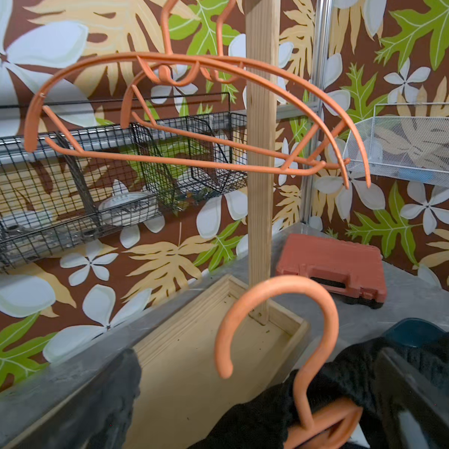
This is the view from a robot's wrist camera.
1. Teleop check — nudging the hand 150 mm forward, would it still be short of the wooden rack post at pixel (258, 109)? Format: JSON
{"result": true}
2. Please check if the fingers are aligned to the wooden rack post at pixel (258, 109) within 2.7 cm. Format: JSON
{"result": false}
